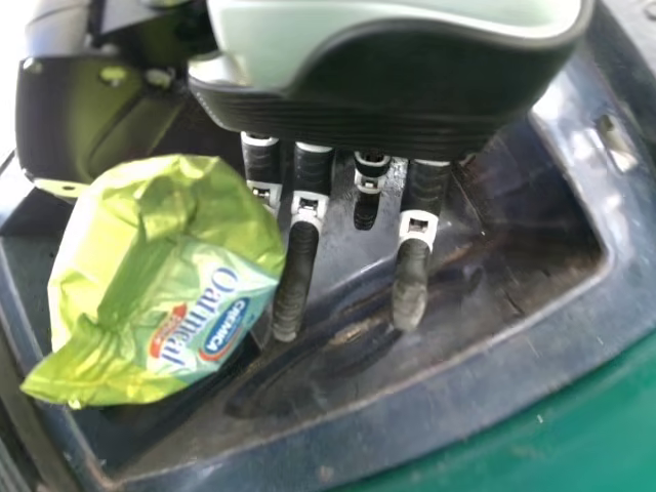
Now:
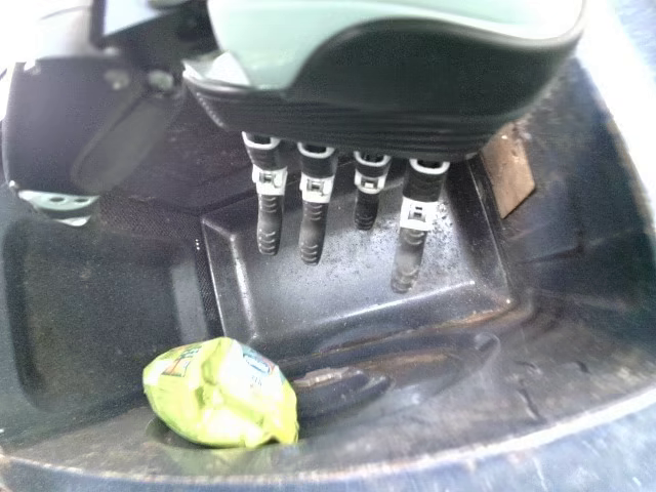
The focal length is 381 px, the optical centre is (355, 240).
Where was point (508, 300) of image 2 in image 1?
[483, 232]
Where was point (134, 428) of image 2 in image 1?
[213, 419]
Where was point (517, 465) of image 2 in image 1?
[515, 345]
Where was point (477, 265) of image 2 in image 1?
[450, 208]
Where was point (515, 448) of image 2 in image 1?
[511, 334]
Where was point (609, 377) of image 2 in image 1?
[563, 276]
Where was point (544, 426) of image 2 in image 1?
[527, 317]
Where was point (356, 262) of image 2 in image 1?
[345, 231]
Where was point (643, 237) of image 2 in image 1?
[566, 178]
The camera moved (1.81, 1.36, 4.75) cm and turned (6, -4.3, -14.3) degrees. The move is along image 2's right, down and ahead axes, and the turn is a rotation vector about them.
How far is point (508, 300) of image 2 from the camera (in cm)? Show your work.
In image 1: (483, 232)
Lens distortion: too large to triangulate
Depth by eye ≈ 33.4 cm
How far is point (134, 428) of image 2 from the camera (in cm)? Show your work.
In image 1: (213, 419)
Lens distortion: too large to triangulate
Depth by eye ≈ 18.3 cm
